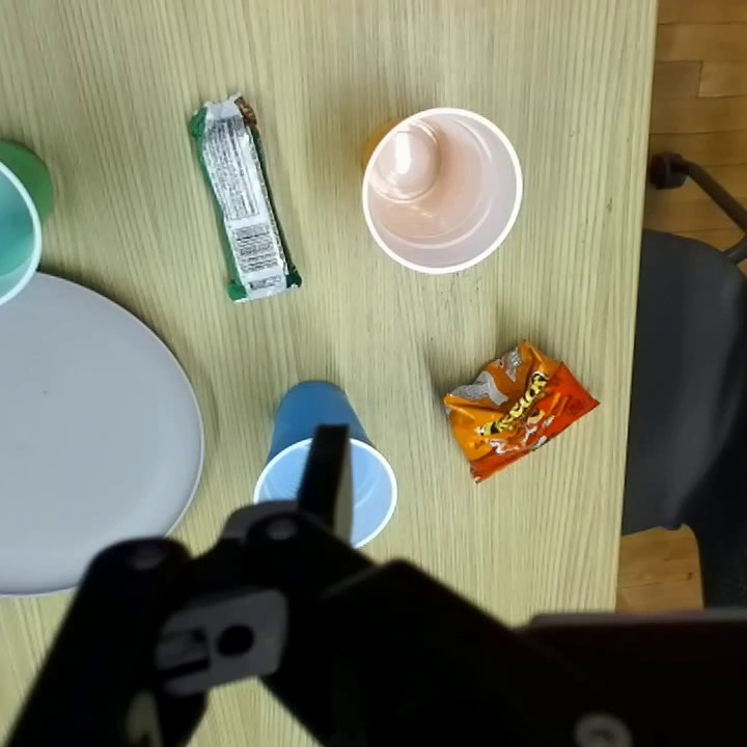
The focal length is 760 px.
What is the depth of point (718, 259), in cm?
95.0
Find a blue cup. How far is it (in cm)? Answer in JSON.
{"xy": [379, 487], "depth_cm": 52.2}
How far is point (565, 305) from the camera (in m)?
0.610
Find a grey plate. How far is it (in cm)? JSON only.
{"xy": [2, 446], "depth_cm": 56.0}
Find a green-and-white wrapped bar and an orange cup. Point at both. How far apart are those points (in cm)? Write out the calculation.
Green-and-white wrapped bar: pixel (242, 198), depth ≈ 50.2 cm
Orange cup: pixel (459, 198), depth ≈ 50.6 cm
Difference across the image ≈ 14.3 cm
Depth difference = 50.6 − 50.2 = 0.4 cm
Straight-line distance = √(difference across the image² + depth difference²) = √(14.3² + 0.4²) = 14.3 cm
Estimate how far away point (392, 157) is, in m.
0.532
